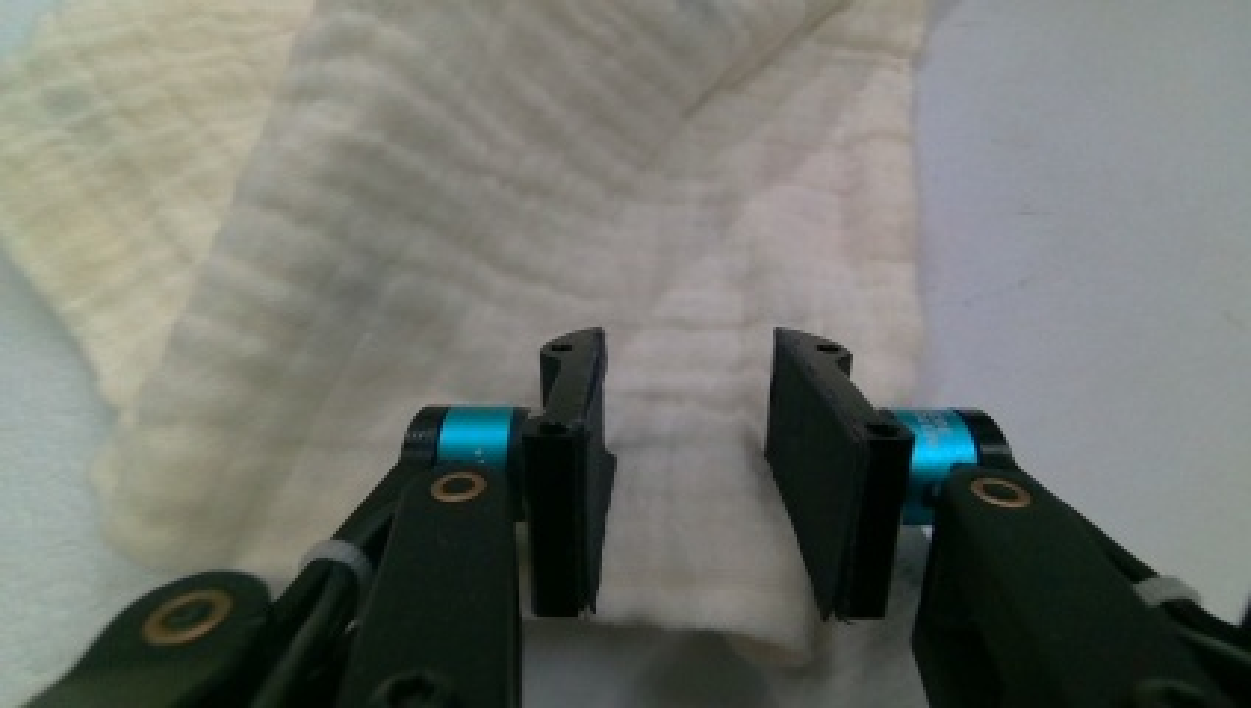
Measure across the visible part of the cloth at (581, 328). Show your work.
Actual span ≈ 15.2 cm
Edges: (72, 328), (919, 328)
Span in the image = 919 - 72 = 847 px
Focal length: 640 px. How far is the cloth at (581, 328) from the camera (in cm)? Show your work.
Depth = focal length × actual span / span in the image = 640 × 15.2 / 847 = 11.5 cm
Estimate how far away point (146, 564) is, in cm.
8.5
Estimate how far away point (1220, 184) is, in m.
0.146
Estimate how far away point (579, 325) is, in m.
0.106
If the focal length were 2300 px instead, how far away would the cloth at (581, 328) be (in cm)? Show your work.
Depth = focal length × actual span / span in the image = 2300 × 15.2 / 847 = 41.3 cm
